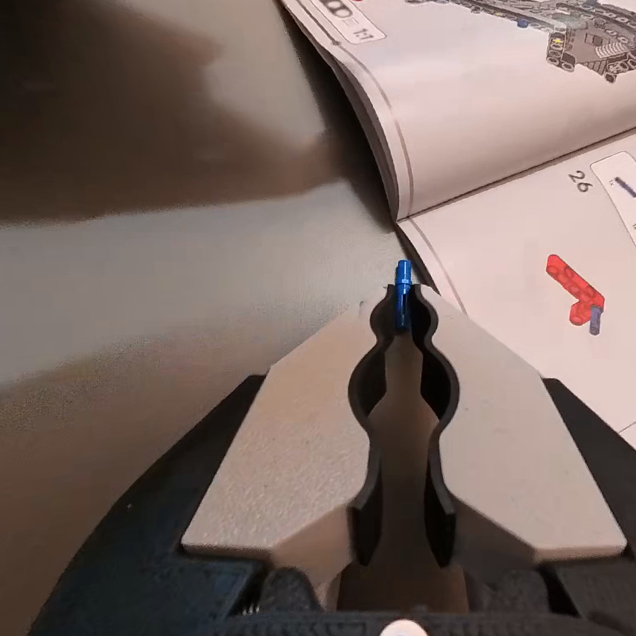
Along the viewing direction, how far away is the spot at 414,117? A rough figure will do.
0.14 m

Distance from camera to the spot at 345,49: does it exceed 0.38 m? (yes/no)
no

Distance of the spot at 26,74 from the lens? A rough figure will do.
0.18 m

Say the depth of the spot at 387,90. A rough figure will do.
0.14 m

Give me the depth of the spot at 622,408. A rough figure will do.
0.14 m

Depth comparison between the spot at 272,428 and the spot at 150,318: which is farther?
the spot at 150,318

